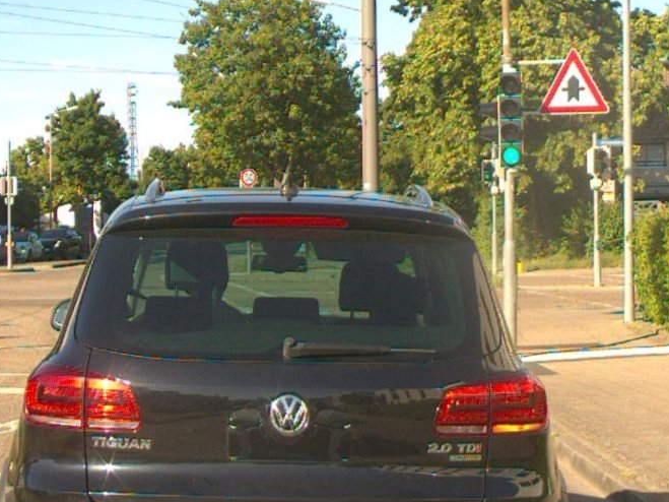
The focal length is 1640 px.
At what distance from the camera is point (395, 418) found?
15.6ft

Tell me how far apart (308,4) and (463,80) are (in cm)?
1850

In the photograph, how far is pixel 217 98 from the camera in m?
67.6

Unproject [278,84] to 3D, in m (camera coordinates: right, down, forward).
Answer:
(-2.28, -6.43, 66.47)

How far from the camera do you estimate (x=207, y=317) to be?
16.0 ft

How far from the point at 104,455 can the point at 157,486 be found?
19 centimetres

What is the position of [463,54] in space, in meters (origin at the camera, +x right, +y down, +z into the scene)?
(3.84, -5.59, 48.82)

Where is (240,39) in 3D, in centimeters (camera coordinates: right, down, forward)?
(-385, -820, 6633)

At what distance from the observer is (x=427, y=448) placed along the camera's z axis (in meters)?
4.75

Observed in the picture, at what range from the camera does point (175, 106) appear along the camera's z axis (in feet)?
229

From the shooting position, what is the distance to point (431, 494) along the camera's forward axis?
4768mm

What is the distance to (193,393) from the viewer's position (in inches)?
186

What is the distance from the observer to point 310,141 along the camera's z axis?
70.3 meters

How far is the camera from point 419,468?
4.74 meters

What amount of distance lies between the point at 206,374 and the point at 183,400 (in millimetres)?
117

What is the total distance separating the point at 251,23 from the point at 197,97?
398 centimetres

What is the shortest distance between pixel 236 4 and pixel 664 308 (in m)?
48.3
